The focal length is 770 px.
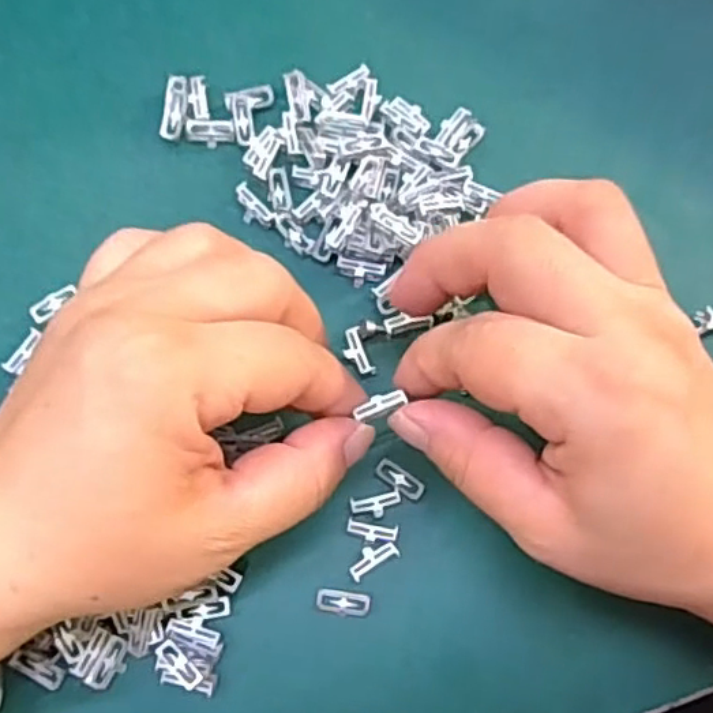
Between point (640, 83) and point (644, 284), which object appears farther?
point (640, 83)

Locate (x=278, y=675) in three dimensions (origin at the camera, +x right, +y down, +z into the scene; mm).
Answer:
(-24, 101, 230)

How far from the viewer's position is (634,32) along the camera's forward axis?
12.00 inches

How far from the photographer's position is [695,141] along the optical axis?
29.0 centimetres

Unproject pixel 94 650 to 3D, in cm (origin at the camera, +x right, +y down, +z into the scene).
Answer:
(-7.9, 9.1, 22.9)

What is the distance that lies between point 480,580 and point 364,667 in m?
0.046

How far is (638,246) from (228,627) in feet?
0.533

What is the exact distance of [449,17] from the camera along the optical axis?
0.309 meters

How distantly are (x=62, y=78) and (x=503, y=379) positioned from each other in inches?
8.07

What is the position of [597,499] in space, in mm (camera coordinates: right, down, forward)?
(59, 36, 182)

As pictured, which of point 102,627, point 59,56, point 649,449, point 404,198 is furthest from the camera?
point 59,56

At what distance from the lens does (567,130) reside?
0.293m

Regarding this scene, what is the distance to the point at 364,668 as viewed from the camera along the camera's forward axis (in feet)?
0.762

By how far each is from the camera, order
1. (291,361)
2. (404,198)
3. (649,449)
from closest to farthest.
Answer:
(649,449)
(291,361)
(404,198)

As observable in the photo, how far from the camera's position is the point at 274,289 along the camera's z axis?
210mm

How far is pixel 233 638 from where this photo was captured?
234 millimetres

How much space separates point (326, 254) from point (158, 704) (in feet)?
0.513

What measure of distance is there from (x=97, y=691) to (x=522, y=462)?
0.478 ft

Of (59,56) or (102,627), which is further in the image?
(59,56)

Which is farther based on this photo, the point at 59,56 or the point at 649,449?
the point at 59,56

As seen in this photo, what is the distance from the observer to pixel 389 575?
0.240 metres

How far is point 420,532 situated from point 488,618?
0.115ft

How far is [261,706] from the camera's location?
0.228 meters
